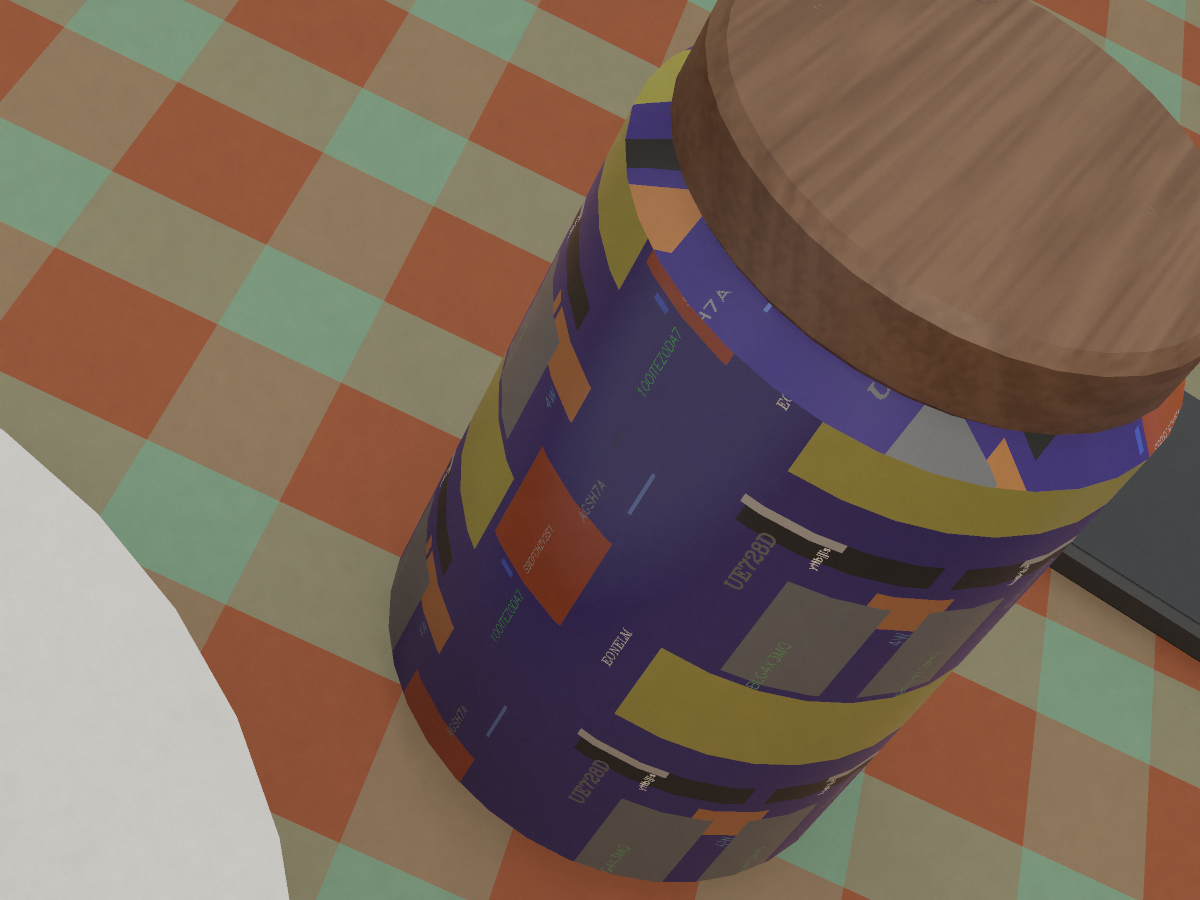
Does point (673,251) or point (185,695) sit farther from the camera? point (185,695)
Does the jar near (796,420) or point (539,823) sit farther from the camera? point (539,823)
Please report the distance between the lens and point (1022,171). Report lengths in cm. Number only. 24.8
